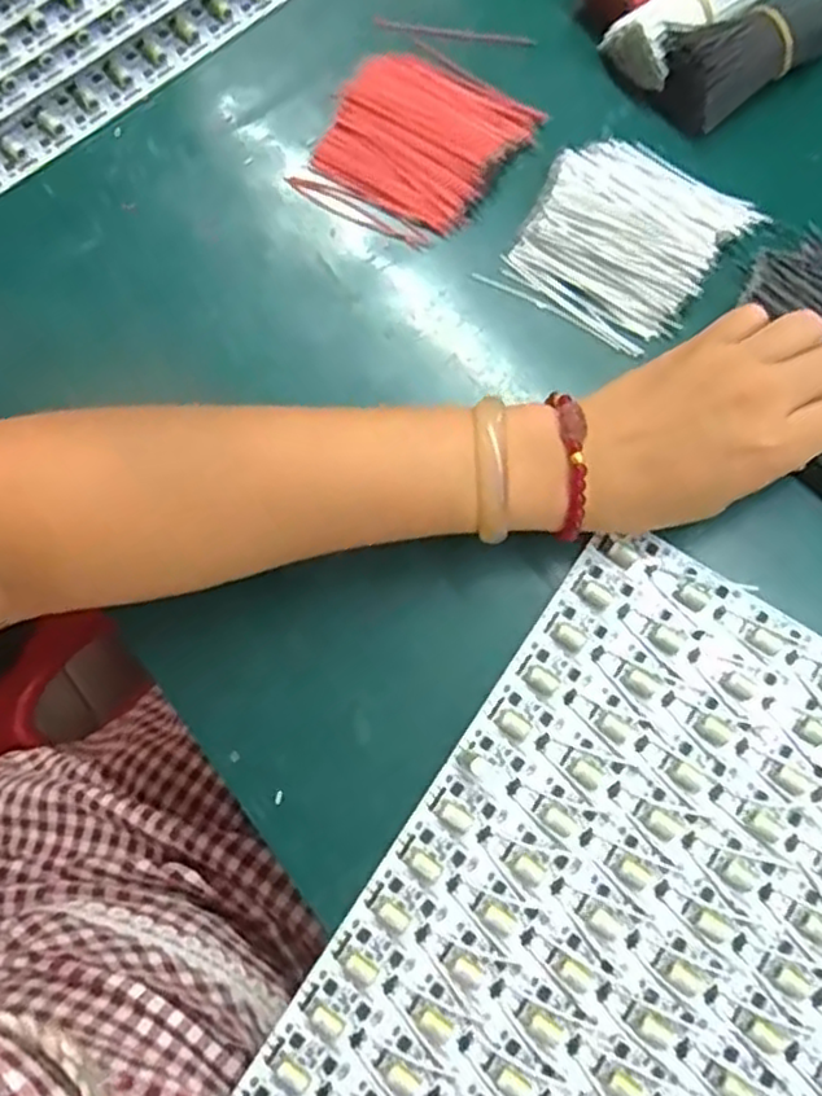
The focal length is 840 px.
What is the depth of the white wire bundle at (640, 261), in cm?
40.9
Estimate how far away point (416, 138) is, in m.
0.42
